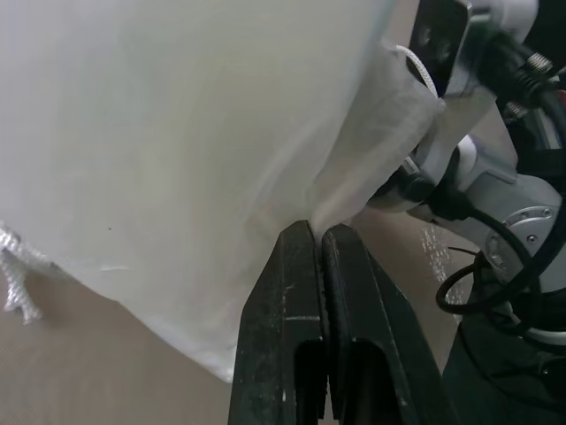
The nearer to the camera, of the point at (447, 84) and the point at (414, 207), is the point at (447, 84).
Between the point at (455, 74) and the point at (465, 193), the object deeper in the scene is the point at (465, 193).
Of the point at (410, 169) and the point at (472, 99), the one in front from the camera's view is the point at (472, 99).
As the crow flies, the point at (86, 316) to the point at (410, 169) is 187 millimetres.
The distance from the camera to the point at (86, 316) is 187 millimetres.
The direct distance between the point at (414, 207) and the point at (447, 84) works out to 75 millimetres.
